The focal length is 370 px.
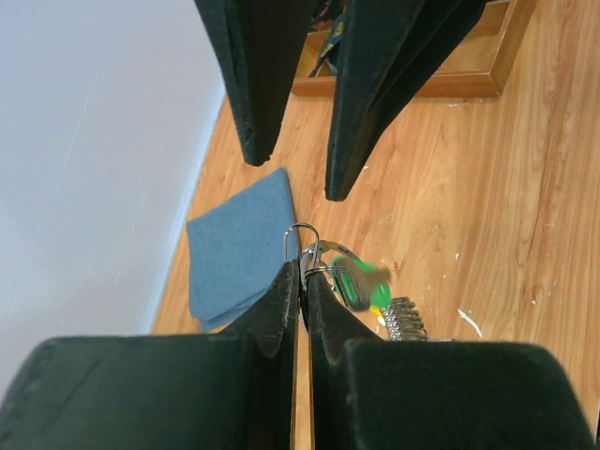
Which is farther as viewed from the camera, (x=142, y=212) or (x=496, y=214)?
(x=142, y=212)

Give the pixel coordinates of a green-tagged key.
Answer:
(361, 286)

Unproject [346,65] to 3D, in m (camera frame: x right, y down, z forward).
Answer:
(0.010, -0.040, 0.090)

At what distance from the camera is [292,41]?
124 mm

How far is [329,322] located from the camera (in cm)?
8.6

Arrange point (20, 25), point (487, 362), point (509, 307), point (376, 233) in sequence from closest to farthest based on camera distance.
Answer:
1. point (487, 362)
2. point (509, 307)
3. point (376, 233)
4. point (20, 25)

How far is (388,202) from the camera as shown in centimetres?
47.6

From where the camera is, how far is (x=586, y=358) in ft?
1.016

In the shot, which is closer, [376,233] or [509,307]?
[509,307]

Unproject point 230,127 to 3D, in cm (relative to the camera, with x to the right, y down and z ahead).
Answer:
(-15.9, -21.3, 76.7)

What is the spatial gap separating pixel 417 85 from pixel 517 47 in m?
0.396

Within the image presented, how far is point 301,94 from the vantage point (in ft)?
2.091

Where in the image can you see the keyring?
[301,226]

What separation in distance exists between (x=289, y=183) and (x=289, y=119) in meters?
0.131

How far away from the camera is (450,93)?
0.450m

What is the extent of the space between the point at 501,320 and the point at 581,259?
0.090 meters

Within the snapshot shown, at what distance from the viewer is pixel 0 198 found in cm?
57.4

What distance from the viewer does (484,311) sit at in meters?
0.369

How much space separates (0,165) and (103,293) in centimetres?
27.6
